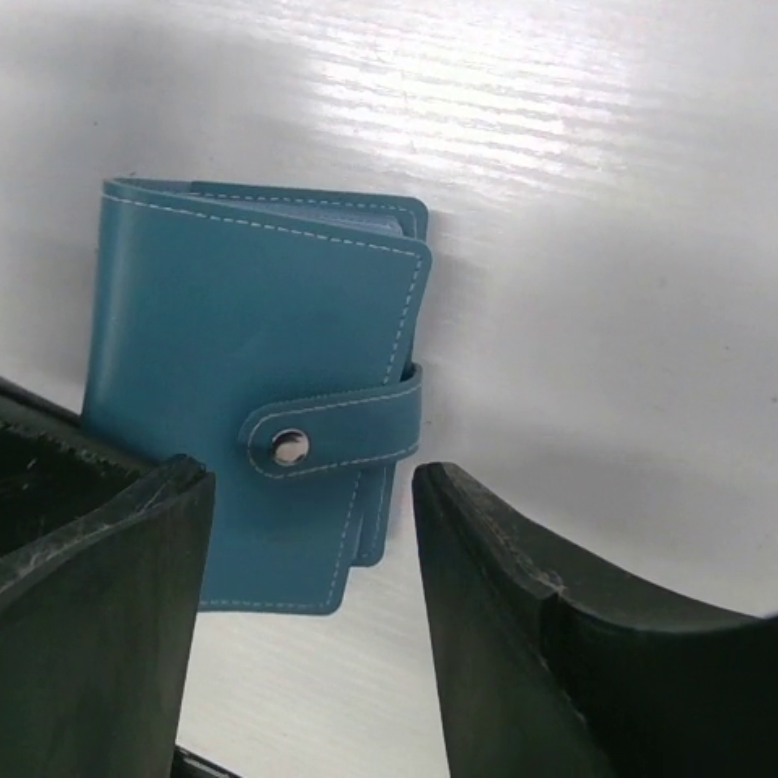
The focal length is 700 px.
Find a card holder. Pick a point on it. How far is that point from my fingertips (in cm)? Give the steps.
Where the fingertips would meet: pixel (310, 472), depth ≈ 14.9 cm
Card holder: pixel (258, 376), depth ≈ 16.1 cm
Forward = object depth − fingertip depth = 16.1 − 14.9 = 1.2 cm
Right of the fingertips ≈ -1.2 cm
Down from the fingertips ≈ -2.0 cm
Distance = √(forward² + right² + down²) = √(1.2² + (-1.2)² + (-2.0)²) = 2.6 cm
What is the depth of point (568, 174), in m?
0.176
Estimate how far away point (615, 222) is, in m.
0.176
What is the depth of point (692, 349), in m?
0.177
